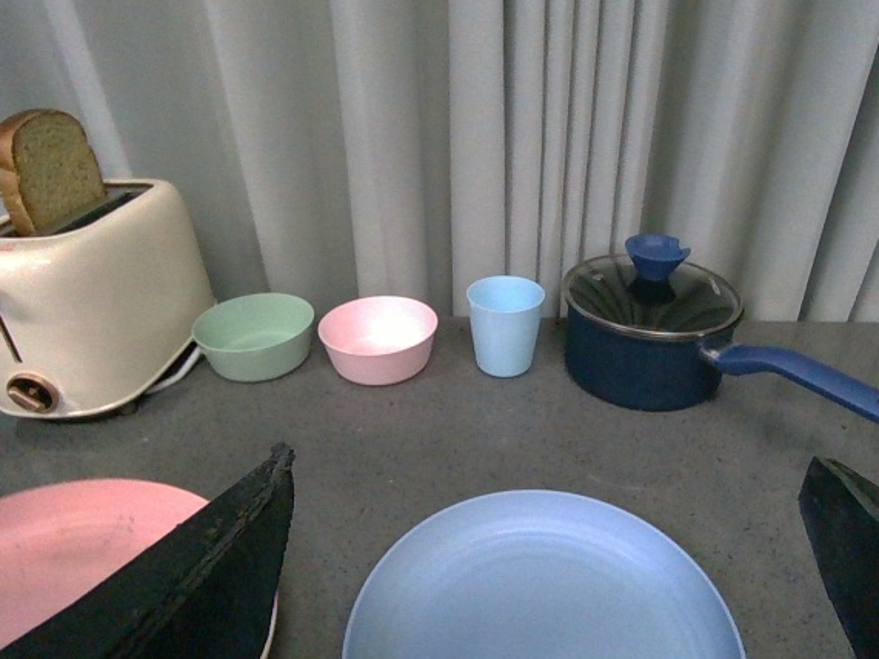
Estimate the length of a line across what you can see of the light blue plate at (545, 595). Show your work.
Physical size ≈ 21.4 cm
Opposite edges: (359, 595), (718, 595)
Size in pixels = 718 - 359 = 359 px
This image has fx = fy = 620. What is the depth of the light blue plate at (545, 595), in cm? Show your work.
Distance = focal length × physical size / size in pixels = 620 × 21.4 / 359 = 37.0 cm
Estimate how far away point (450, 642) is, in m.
0.361
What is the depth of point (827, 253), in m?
0.683
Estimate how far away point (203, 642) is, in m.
0.074
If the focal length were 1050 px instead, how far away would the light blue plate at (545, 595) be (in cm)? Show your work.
Distance = focal length × physical size / size in pixels = 1050 × 21.4 / 359 = 62.6 cm
